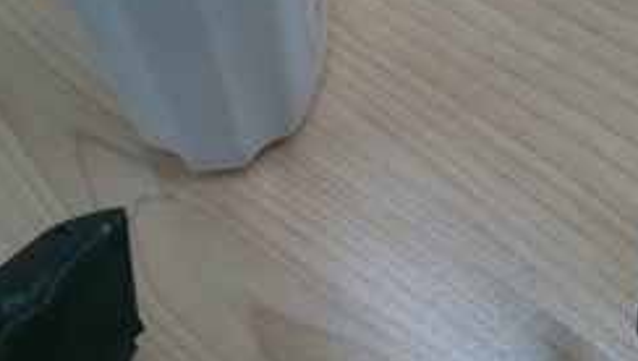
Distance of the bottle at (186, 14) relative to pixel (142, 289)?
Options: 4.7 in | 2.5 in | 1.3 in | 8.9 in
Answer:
2.5 in
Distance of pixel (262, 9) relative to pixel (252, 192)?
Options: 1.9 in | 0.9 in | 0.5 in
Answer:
1.9 in
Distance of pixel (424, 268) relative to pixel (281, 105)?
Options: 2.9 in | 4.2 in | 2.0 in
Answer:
2.0 in
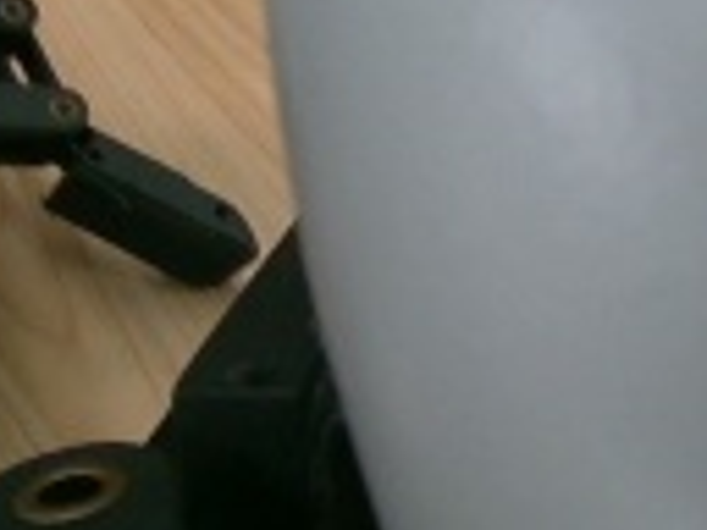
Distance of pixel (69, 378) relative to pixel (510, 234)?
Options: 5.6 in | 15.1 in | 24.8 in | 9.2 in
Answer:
9.2 in
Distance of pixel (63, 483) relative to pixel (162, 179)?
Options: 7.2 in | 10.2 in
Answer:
7.2 in
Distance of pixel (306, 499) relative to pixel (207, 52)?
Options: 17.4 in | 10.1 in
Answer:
10.1 in
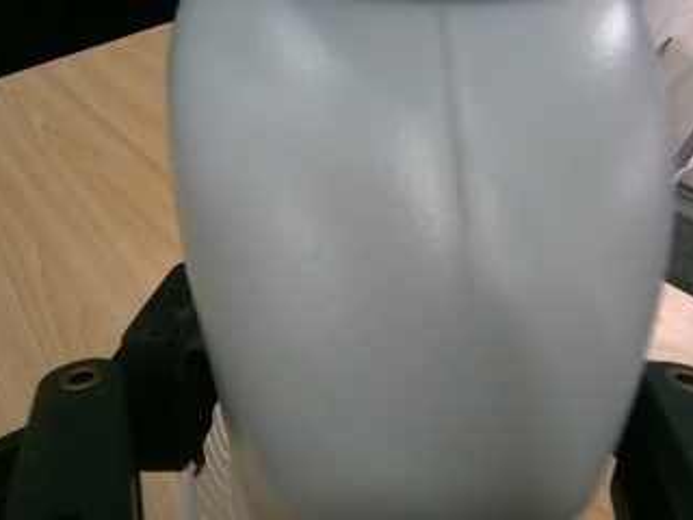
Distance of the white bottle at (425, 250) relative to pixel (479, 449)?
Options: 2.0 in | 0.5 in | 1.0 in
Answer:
1.0 in
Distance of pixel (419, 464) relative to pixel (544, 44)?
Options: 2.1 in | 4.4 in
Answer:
2.1 in
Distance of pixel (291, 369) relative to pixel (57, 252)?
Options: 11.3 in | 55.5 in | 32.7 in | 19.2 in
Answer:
11.3 in
